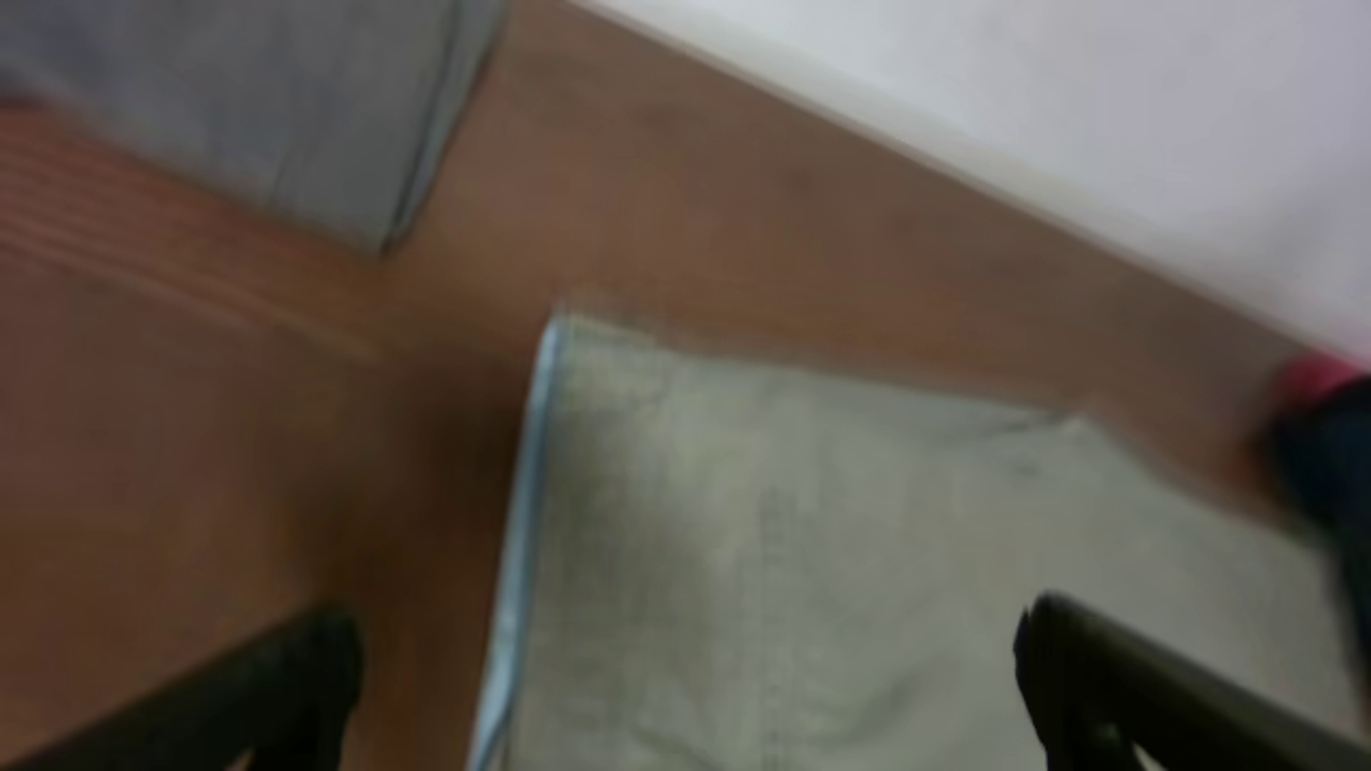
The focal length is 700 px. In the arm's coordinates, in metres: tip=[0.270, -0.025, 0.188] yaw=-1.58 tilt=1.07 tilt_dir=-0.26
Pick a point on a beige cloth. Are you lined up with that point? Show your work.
Beige cloth: pixel (810, 525)
Going straight down, the gripper lands at: (454, 744)
Offset right in the image ≈ 0.160 m
Offset up in the image ≈ 0.109 m
Image right, in the arm's axes = (cos(yaw), sin(yaw)) = (cos(-1.58), sin(-1.58)) = (-0.009, -1.000)
Image up, in the arm's axes = (-sin(yaw), cos(yaw)) = (1.000, -0.009)
Move = offset right * image right + offset up * image up = 0.160 * (-0.009, -1.000) + 0.109 * (1.000, -0.009) = (0.108, -0.161) m
Target = tip + move = (0.270, -0.025) + (0.108, -0.161) = (0.378, -0.186) m
Distance to move = sqrt(0.108^2 + (-0.161)^2) = 0.194 m
Lined up (within 0.02 m)? 0.194 >= 0.02, so no
